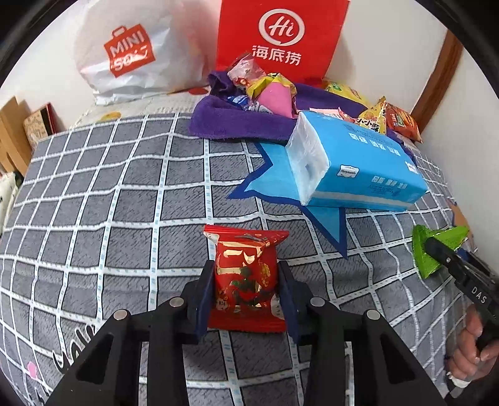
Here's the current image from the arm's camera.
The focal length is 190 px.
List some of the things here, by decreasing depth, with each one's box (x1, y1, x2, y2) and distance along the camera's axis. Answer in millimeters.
1. yellow snack bag: [325, 82, 372, 108], 337 mm
2. yellow snack bag: [355, 96, 387, 135], 221 mm
3. purple towel: [189, 71, 366, 141], 180 mm
4. blue tissue pack: [286, 111, 428, 211], 125 mm

